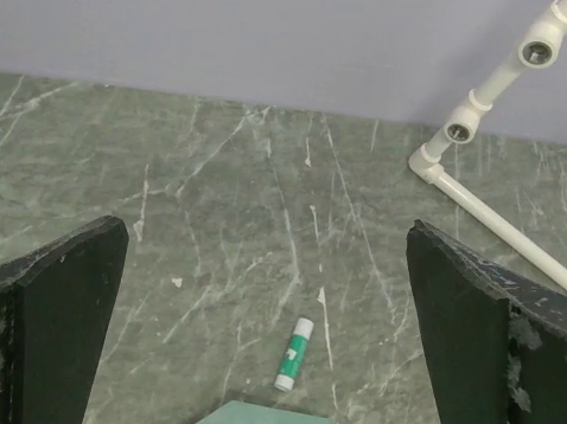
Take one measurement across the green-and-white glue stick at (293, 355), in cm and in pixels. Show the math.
True span ≈ 8.2 cm
Edge pixels: (281, 389), (307, 319)
Span in the image = sqrt((307 - 281)^2 + (389 - 319)^2) = 75 px
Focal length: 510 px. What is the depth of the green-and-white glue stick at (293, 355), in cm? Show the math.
Depth = focal length * true span / span in the image = 510 * 8.2 / 75 = 55.8 cm
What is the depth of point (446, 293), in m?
0.113
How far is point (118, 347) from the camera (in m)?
0.540
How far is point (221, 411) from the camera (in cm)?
54.0
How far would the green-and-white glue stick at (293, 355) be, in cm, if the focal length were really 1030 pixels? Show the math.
Depth = focal length * true span / span in the image = 1030 * 8.2 / 75 = 112.6 cm
